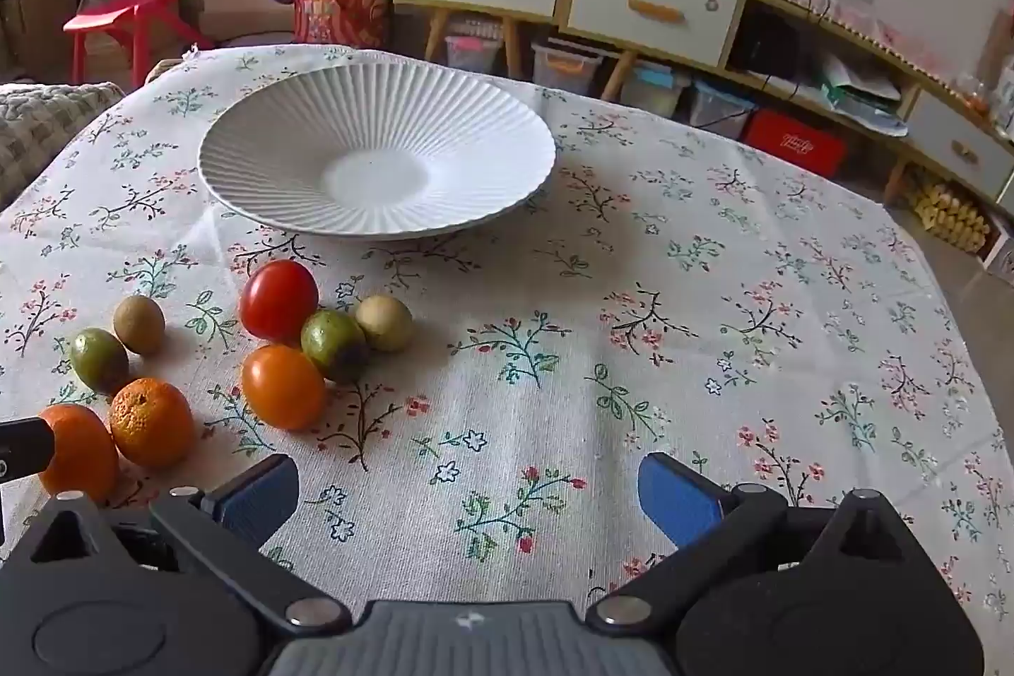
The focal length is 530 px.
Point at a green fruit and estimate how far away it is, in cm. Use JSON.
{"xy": [332, 338], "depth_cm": 20.8}
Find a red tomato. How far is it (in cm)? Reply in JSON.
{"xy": [281, 293], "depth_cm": 21.6}
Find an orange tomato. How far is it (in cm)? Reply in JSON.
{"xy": [281, 383], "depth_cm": 19.3}
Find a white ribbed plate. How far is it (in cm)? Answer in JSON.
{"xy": [367, 150], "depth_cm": 33.1}
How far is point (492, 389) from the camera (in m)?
0.224
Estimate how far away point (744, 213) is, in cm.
35.4
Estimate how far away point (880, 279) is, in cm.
33.3
